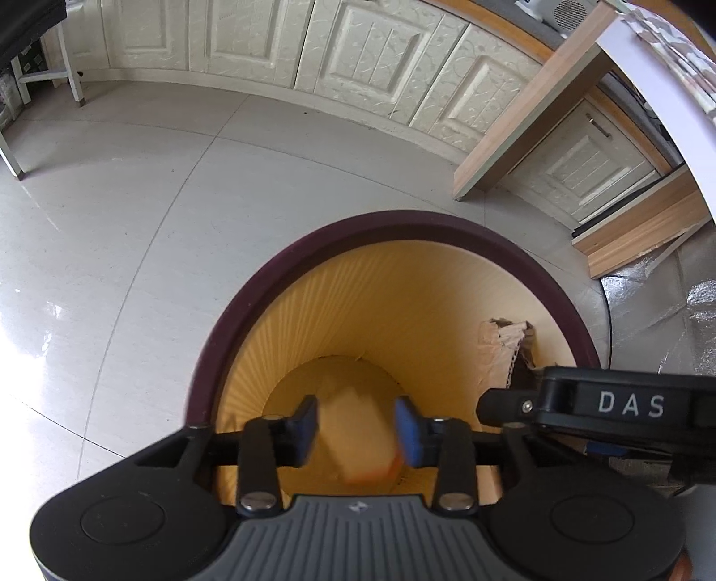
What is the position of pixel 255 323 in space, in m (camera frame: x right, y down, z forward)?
(-0.047, -0.001, 0.150)

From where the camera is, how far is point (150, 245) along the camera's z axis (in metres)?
0.606

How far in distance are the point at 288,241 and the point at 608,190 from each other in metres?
0.976

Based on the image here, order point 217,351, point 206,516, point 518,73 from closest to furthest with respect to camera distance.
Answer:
1. point 206,516
2. point 217,351
3. point 518,73

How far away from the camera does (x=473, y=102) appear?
0.686 metres

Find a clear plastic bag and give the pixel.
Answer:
(358, 442)

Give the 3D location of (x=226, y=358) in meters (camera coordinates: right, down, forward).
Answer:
(-0.056, 0.014, 0.136)

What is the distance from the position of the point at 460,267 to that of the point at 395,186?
71.8 centimetres

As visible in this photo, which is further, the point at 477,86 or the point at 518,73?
the point at 477,86

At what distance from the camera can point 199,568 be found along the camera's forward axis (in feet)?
0.125

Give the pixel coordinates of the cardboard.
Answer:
(500, 349)

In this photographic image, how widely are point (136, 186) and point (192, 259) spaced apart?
275mm

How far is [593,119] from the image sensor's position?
57.4 cm

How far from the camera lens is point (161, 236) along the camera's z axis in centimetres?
61.8

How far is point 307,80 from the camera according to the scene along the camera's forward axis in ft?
2.361

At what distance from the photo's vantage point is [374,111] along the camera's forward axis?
795 mm

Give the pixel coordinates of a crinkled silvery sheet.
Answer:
(698, 313)

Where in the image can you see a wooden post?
(514, 125)

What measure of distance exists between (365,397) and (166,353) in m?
0.421

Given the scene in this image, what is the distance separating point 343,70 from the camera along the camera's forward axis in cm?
67.9

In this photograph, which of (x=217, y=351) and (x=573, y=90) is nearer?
(x=217, y=351)
